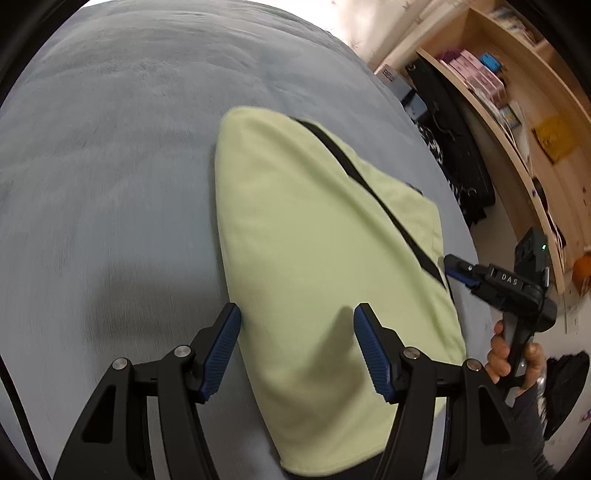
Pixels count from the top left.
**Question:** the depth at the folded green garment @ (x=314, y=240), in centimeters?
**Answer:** The camera is 13.3 centimeters from the folded green garment @ (x=314, y=240).

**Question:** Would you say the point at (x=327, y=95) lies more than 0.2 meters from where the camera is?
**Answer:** Yes.

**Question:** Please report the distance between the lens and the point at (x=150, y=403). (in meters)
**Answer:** The depth is 0.085 meters.

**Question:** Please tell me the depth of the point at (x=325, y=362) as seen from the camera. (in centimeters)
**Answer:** Depth: 11.2 centimeters.

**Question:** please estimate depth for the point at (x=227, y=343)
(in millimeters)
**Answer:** 91 millimeters, roughly.

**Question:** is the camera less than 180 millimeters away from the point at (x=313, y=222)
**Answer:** Yes.

